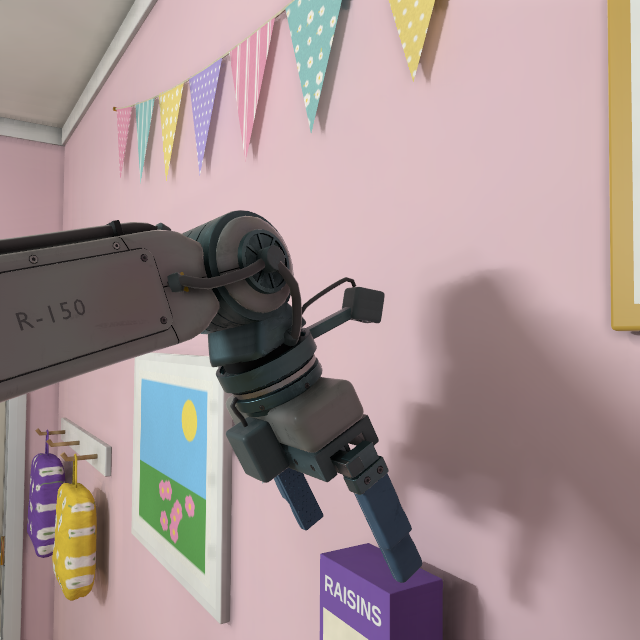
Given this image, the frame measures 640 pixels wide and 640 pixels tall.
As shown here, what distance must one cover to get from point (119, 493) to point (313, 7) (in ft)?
3.529

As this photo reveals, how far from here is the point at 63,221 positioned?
2.005 metres

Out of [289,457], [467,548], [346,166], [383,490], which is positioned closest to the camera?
[383,490]

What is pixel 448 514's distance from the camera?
46.2 cm

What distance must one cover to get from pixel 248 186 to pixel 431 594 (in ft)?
1.812

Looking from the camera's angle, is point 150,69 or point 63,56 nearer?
point 150,69

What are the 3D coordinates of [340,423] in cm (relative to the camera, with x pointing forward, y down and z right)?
(36.0, 6.4, 1.3)

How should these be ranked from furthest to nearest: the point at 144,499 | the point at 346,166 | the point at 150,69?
the point at 150,69
the point at 144,499
the point at 346,166

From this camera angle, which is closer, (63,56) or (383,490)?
(383,490)

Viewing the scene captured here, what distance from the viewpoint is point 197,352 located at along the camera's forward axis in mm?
924

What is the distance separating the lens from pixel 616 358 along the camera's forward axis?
35.0 cm

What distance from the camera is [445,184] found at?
1.556 feet

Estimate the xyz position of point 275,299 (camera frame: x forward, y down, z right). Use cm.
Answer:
(36.3, -1.3, -2.8)

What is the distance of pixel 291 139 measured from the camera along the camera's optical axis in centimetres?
68.9

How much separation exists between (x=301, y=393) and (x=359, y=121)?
320mm

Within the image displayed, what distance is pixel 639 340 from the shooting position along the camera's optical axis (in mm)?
339

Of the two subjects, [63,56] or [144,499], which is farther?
[63,56]

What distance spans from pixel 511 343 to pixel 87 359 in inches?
11.13

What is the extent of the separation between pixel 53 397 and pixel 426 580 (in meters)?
1.845

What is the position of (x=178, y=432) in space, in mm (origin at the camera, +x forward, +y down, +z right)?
(938, 181, -227)

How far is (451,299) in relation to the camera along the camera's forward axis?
465 millimetres

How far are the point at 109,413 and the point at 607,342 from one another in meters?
1.256

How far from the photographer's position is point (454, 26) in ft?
1.543
